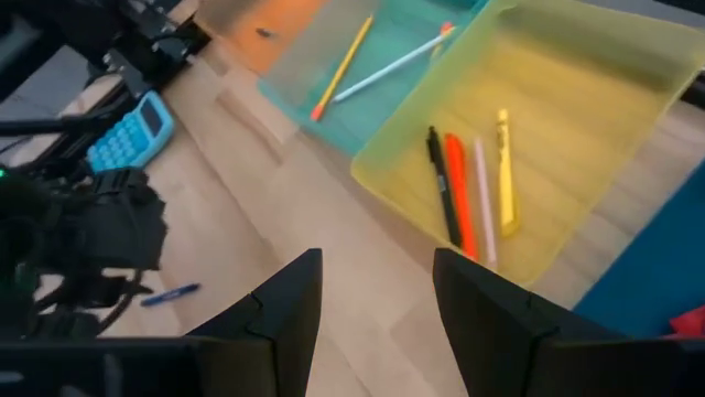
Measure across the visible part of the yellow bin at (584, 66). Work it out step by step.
Actual size ≈ 19.8 cm
Opposite edges: (451, 48), (614, 172)
Size in pixels = √((614 - 451)² + (172 - 48)²) = 205 px
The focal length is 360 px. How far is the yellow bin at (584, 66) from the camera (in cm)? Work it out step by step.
Distance from the camera = focal length × actual size / size in pixels = 360 × 19.8 / 205 = 34.8 cm
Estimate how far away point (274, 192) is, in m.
0.451
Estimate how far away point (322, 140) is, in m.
0.460
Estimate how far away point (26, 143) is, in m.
0.658
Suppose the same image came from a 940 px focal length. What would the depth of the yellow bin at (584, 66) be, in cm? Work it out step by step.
Distance from the camera = focal length × actual size / size in pixels = 940 × 19.8 / 205 = 90.8 cm
